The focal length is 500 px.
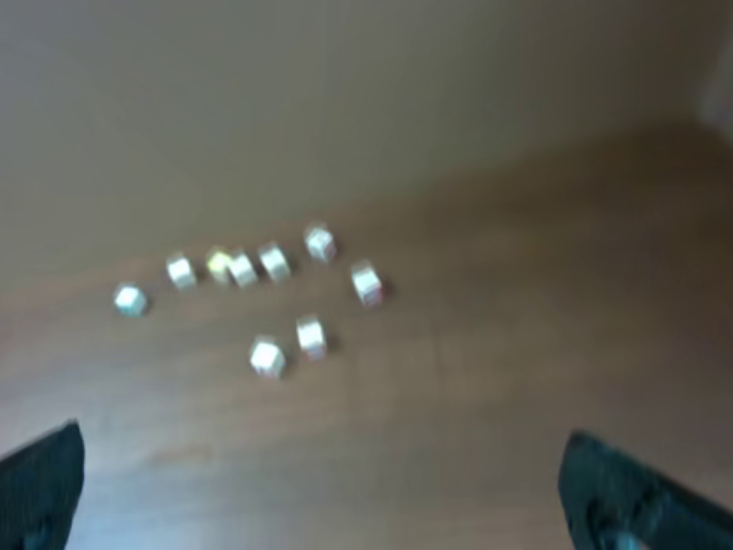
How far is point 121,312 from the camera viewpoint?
2.433ft

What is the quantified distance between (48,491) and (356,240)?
68.6 cm

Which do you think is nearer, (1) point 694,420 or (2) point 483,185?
(1) point 694,420

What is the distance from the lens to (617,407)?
539mm

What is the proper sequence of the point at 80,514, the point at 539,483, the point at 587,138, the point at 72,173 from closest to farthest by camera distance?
the point at 539,483 < the point at 80,514 < the point at 72,173 < the point at 587,138

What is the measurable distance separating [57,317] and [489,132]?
0.744m

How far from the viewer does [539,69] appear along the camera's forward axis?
0.703 m

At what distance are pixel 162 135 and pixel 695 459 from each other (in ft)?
2.387

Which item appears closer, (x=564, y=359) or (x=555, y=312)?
(x=564, y=359)

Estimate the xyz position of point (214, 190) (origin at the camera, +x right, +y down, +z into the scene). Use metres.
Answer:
(-0.239, -0.133, 0.759)

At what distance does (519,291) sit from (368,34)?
0.378m

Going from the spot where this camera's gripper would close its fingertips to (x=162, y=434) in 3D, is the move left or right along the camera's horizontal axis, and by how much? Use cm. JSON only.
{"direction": "left", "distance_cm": 24.6}

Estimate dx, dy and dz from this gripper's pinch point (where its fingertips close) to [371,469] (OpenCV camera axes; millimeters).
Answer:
(14, 175, 440)

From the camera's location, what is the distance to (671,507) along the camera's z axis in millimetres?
70

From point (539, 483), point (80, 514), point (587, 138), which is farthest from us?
point (587, 138)

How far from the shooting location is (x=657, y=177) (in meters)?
0.737

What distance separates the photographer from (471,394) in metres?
0.573

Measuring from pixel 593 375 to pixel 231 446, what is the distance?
41.9 centimetres

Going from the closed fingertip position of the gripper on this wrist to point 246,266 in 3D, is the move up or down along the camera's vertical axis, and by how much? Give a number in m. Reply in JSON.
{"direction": "up", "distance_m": 0.047}

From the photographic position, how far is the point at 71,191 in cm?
71.5

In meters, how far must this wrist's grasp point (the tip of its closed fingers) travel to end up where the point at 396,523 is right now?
0.458

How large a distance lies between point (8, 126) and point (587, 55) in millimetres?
793

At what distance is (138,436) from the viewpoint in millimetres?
601

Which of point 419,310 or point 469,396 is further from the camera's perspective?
point 419,310

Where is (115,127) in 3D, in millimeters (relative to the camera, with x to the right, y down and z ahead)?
(-348, -204, 654)

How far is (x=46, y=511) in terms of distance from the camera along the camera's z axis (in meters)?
0.078

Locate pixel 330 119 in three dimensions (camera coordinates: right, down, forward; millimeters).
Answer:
(-52, -221, 704)
